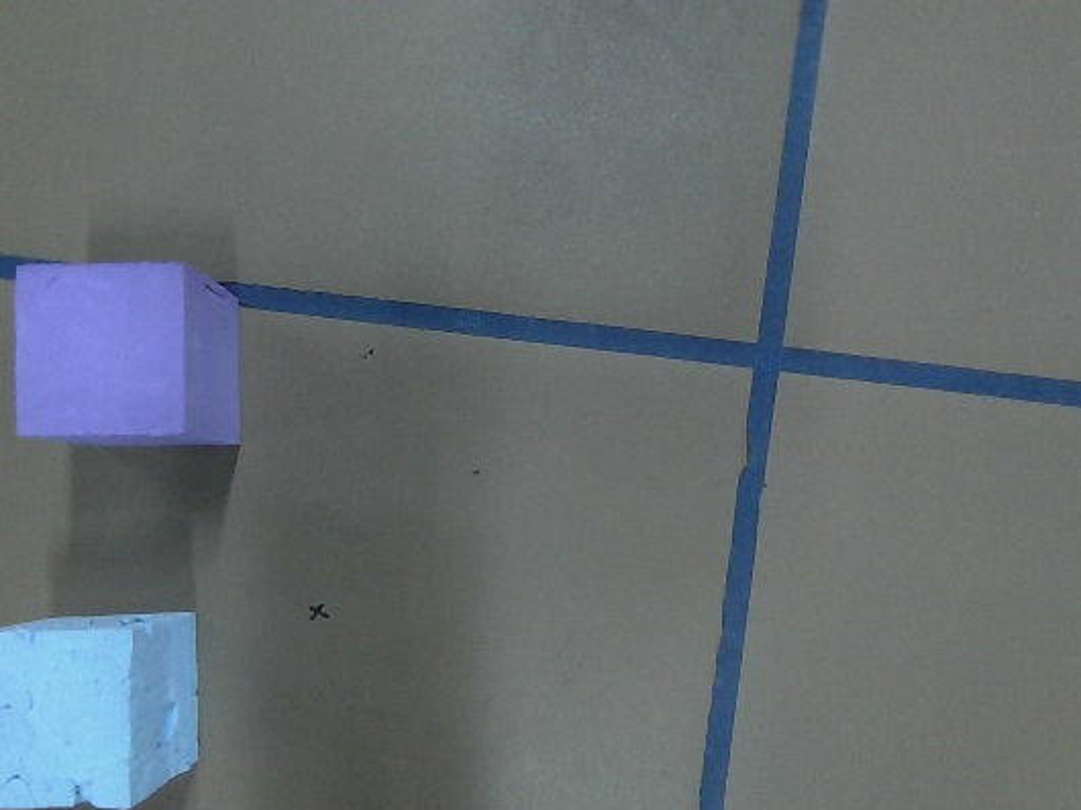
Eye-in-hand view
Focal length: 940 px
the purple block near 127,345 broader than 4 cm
yes
